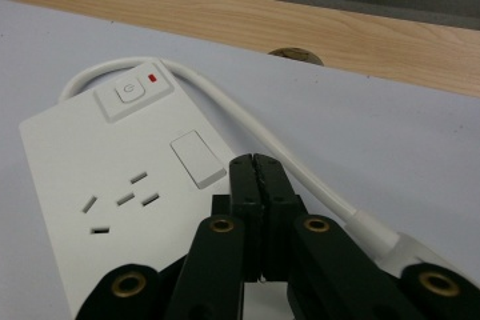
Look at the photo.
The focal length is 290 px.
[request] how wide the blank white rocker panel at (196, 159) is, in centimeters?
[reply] Approximately 1.3 cm.
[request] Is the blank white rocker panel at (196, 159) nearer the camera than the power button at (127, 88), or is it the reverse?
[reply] I'd say the blank white rocker panel.
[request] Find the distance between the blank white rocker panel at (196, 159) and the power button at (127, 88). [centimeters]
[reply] approx 6.1 cm
